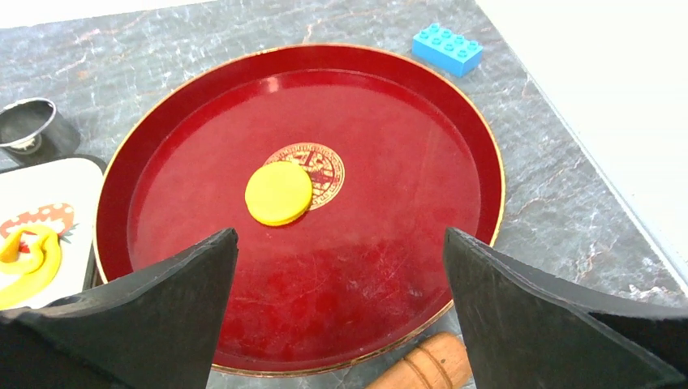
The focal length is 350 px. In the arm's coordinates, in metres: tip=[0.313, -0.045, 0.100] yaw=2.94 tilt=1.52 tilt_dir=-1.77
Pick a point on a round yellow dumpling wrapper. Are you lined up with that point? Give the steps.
Round yellow dumpling wrapper: at (278, 196)
Spot straight below the gripper: (349, 307)
Gap right in the picture ≈ -0.053 m
Gap up in the picture ≈ 0.082 m
Picture right, in the arm's axes = (cos(yaw), sin(yaw)) = (cos(2.94), sin(2.94)) = (-0.980, 0.200)
Picture up, in the arm's axes = (-sin(yaw), cos(yaw)) = (-0.200, -0.980)
Move = gap right × picture right + gap up × picture up = -0.053 × (-0.980, 0.200) + 0.082 × (-0.200, -0.980) = (0.036, -0.091) m
Goal = tip + move = (0.313, -0.045) + (0.036, -0.091) = (0.349, -0.136) m
Distance to move = √(0.036² + (-0.091)²) = 0.098 m
Lined up (within 0.02 m)? 0.098 ≥ 0.02, so no
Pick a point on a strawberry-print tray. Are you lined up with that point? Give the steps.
Strawberry-print tray: at (51, 190)
Spot straight below the gripper: (349, 307)
Gap right in the picture ≈ -0.252 m
Gap up in the picture ≈ 0.103 m
Picture right, in the arm's axes = (cos(yaw), sin(yaw)) = (cos(2.94), sin(2.94)) = (-0.980, 0.200)
Picture up, in the arm's axes = (-sin(yaw), cos(yaw)) = (-0.200, -0.980)
Move = gap right × picture right + gap up × picture up = -0.252 × (-0.980, 0.200) + 0.103 × (-0.200, -0.980) = (0.226, -0.151) m
Goal = tip + move = (0.313, -0.045) + (0.226, -0.151) = (0.539, -0.196) m
Distance to move = √(0.226² + (-0.151)²) = 0.272 m
Lined up (within 0.02 m)? 0.272 ≥ 0.02, so no
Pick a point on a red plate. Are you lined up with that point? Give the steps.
Red plate: at (340, 107)
Spot straight below the gripper: (349, 307)
Gap right in the picture ≈ -0.007 m
Gap up in the picture ≈ 0.187 m
Picture right, in the arm's axes = (cos(yaw), sin(yaw)) = (cos(2.94), sin(2.94)) = (-0.980, 0.200)
Picture up, in the arm's axes = (-sin(yaw), cos(yaw)) = (-0.200, -0.980)
Move = gap right × picture right + gap up × picture up = -0.007 × (-0.980, 0.200) + 0.187 × (-0.200, -0.980) = (-0.031, -0.185) m
Goal = tip + move = (0.313, -0.045) + (-0.031, -0.185) = (0.282, -0.230) m
Distance to move = √((-0.031)² + (-0.185)²) = 0.188 m
Lined up (within 0.02 m)? 0.188 ≥ 0.02, so no
